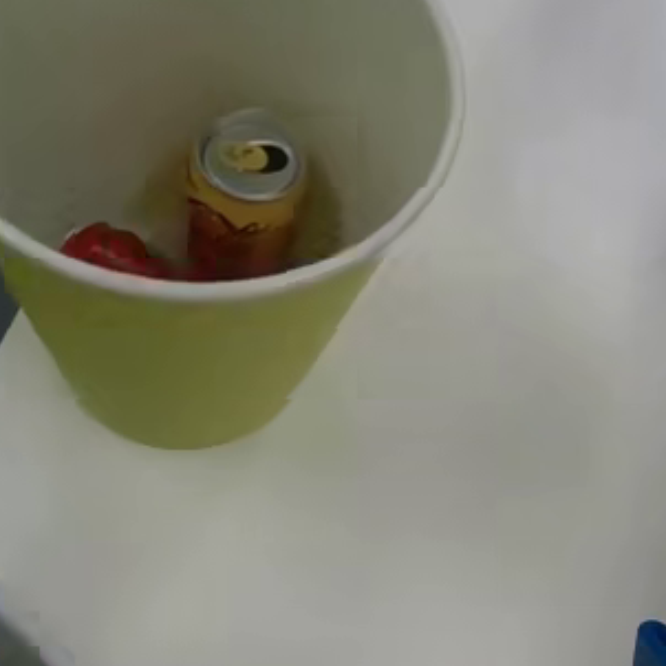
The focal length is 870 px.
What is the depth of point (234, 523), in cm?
49.2
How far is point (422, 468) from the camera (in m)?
0.523
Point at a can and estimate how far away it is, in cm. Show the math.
Location: (243, 190)
Endpoints: (188, 194), (303, 194)
Size in pixels = 303 − 188 = 115 px
True size ≈ 5.9 cm
Depth = focal length × true size / size in pixels = 870 × 5.9 / 115 = 44.6 cm
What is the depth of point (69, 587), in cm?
46.4
